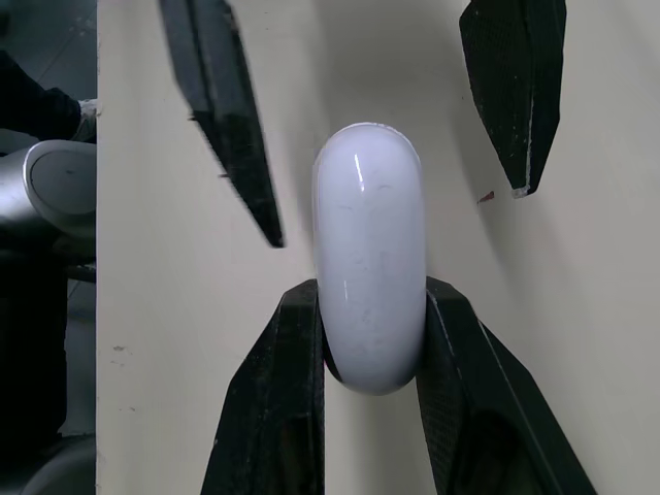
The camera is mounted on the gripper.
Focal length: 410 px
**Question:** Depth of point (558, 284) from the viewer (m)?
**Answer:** 0.147 m or so.

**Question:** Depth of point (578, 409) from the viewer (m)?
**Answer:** 0.135 m or so.

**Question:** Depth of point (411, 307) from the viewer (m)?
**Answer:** 0.071 m or so.

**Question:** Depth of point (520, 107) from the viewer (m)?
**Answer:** 0.094 m or so.

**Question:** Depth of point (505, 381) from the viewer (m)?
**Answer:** 0.062 m or so.

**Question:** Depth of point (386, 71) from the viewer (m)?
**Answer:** 0.179 m or so.

